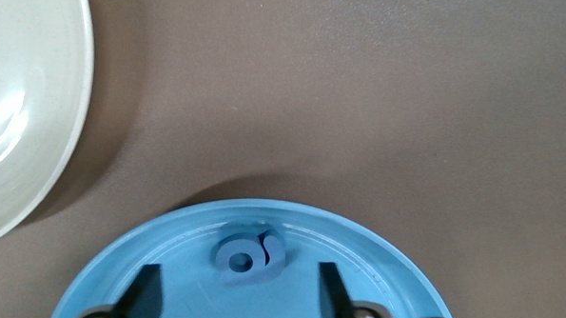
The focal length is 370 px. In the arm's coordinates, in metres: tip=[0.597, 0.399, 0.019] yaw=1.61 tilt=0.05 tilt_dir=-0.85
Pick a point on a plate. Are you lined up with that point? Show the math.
Plate: at (24, 27)
Spot straight below the gripper: (242, 260)
Gap right in the picture ≈ -0.095 m
Gap up in the picture ≈ 0.112 m
Picture right, in the arm's axes = (cos(yaw), sin(yaw)) = (cos(1.61), sin(1.61)) = (-0.039, 0.999)
Picture up, in the arm's axes = (-sin(yaw), cos(yaw)) = (-0.999, -0.039)
Move = gap right × picture right + gap up × picture up = -0.095 × (-0.039, 0.999) + 0.112 × (-0.999, -0.039) = (-0.108, -0.099) m
Target = tip + move = (0.597, 0.399) + (-0.108, -0.099) = (0.489, 0.300) m
Distance to move = √((-0.108)² + (-0.099)²) = 0.147 m
Lined up (within 0.02 m)? 0.147 ≥ 0.02, so no
